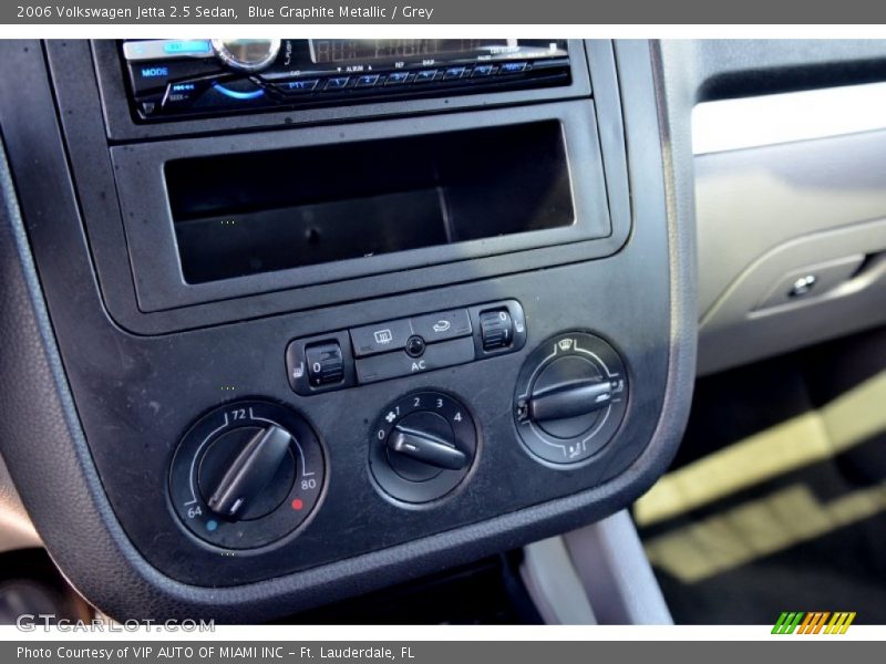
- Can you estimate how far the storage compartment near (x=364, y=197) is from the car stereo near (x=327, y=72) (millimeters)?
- Around 80 mm.
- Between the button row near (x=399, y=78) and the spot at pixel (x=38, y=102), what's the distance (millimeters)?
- Around 136 mm.
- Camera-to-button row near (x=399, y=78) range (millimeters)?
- Around 491 mm.
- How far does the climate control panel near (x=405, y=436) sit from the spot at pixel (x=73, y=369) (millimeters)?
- Around 134 mm.
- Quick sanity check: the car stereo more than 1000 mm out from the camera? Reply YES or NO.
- NO.
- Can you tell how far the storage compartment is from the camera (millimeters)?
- Around 549 mm.
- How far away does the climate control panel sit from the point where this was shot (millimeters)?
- Around 513 mm.
